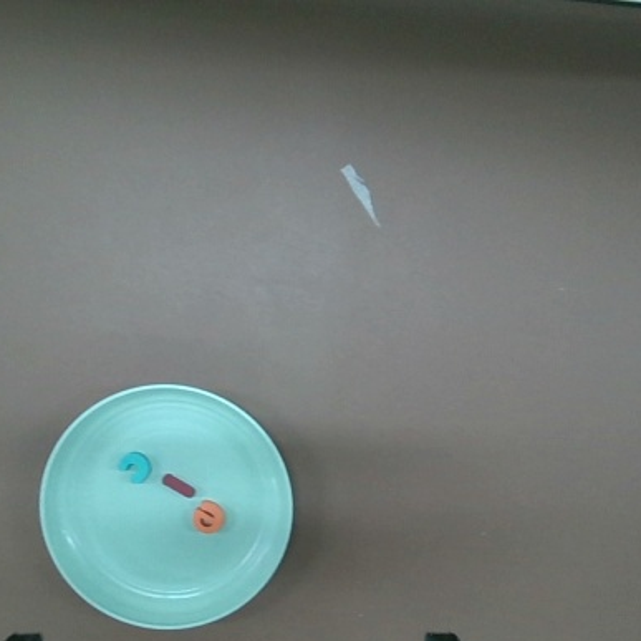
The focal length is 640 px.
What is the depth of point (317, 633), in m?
0.546
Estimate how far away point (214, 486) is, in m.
0.524
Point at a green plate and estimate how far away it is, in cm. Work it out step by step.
Pixel: (166, 501)
Edges: (40, 506), (292, 506)
Apparent size = 292 − 40 = 252 px
True size ≈ 19.8 cm
Depth = focal length × true size / apparent size = 640 × 19.8 / 252 = 50.3 cm
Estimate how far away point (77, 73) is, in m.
0.493
